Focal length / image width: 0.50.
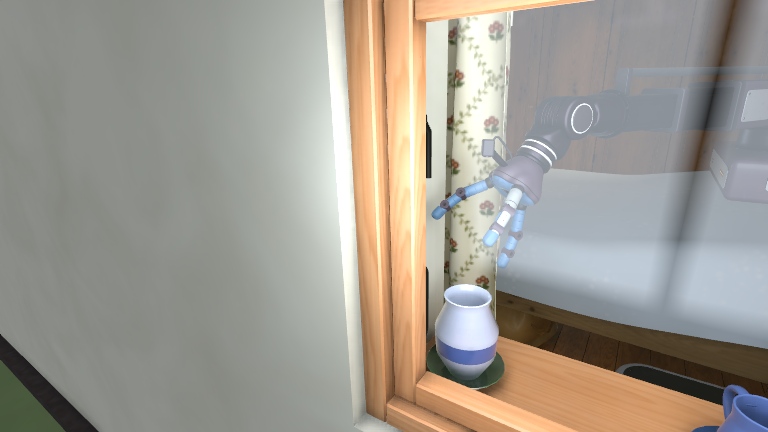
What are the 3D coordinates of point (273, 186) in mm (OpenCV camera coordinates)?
(-159, -42, 564)

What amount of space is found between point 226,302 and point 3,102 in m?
1.001

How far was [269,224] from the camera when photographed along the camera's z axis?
0.593 metres

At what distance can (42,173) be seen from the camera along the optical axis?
109.6cm

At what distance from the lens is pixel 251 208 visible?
0.607 m

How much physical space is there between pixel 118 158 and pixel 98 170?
0.388 ft

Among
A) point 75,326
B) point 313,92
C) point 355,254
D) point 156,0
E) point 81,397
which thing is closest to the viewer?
point 313,92

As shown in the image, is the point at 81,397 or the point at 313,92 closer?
the point at 313,92

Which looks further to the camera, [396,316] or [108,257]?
[108,257]

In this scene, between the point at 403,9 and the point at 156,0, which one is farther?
the point at 156,0

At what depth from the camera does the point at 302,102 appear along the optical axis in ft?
1.607

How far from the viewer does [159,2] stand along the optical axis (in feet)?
1.950

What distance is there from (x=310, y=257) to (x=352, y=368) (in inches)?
7.08

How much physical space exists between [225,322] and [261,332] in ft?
0.352

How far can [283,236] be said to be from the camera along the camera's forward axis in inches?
22.94

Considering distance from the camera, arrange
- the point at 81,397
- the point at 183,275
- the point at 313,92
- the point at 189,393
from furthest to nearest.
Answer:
the point at 81,397 > the point at 189,393 > the point at 183,275 > the point at 313,92

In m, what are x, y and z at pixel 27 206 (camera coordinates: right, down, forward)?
(-1.143, -0.030, 1.262)

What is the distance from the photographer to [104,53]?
0.727 m

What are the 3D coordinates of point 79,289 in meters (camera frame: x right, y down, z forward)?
(-0.927, 0.224, 1.197)

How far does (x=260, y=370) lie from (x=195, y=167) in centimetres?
38.3

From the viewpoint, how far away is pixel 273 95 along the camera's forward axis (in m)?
0.515

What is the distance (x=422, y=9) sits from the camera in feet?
1.406

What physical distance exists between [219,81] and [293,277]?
1.002ft
